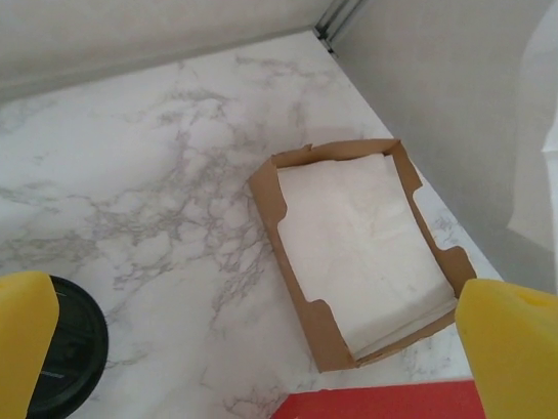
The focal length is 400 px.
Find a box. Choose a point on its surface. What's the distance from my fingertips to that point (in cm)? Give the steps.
Where the fingertips would meet: at (257, 296), depth ≈ 9.5 cm
Box: at (281, 236), depth ≈ 40.3 cm
Ahead = object depth − fingertip depth = 40.3 − 9.5 = 30.8 cm
Right of the fingertips ≈ 2.7 cm
Down from the fingertips ≈ 3.5 cm
Distance = √(ahead² + right² + down²) = √(30.8² + 2.7² + 3.5²) = 31.1 cm
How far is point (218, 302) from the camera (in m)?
0.367
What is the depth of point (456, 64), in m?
0.565
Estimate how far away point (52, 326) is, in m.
0.095
